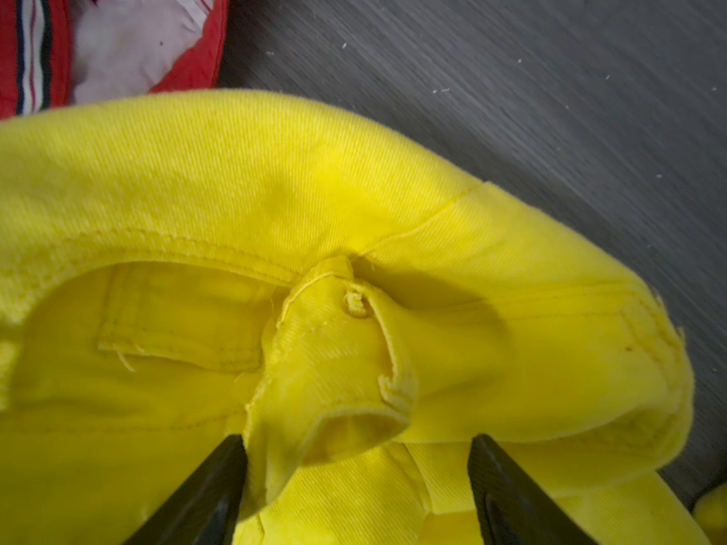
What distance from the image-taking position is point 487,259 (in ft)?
0.363

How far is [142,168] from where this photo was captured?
0.312ft

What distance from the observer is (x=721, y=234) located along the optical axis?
0.147 m

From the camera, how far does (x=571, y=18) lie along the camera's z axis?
0.157m

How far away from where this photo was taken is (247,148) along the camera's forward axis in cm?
9.9

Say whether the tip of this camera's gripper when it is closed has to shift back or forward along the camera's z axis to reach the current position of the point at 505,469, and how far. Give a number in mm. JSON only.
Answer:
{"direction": "back", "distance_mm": 19}

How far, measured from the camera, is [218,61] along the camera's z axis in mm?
160

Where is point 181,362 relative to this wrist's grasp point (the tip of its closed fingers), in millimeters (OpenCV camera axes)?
(-76, -16, 32)

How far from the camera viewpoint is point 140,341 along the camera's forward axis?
11.8 centimetres

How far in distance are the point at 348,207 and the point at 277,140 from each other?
0.031 m

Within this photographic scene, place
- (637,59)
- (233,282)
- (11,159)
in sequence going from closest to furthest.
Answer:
1. (11,159)
2. (233,282)
3. (637,59)

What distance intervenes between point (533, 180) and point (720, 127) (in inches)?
3.50

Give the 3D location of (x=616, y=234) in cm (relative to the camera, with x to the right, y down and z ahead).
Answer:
(12.7, -1.8, 15.2)

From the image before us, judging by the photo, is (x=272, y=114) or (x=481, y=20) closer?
(x=272, y=114)

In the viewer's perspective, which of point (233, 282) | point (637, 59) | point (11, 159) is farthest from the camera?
point (637, 59)

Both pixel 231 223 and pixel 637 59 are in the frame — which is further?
pixel 637 59

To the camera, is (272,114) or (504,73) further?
(504,73)

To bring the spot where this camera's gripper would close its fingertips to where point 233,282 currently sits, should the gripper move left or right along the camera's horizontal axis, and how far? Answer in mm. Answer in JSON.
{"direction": "left", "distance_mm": 57}

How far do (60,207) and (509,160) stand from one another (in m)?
0.184

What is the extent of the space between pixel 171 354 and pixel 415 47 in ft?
0.600

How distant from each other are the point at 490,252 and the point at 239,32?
181mm

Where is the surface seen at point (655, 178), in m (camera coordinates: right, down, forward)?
(0.145, -0.043, 0.151)

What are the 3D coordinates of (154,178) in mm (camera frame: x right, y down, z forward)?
(-67, -28, 98)

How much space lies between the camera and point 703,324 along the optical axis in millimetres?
147

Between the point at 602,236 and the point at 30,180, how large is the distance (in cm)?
22.6

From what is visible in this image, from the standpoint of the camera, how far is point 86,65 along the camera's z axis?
0.170 meters

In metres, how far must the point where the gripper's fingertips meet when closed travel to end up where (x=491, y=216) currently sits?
0.083
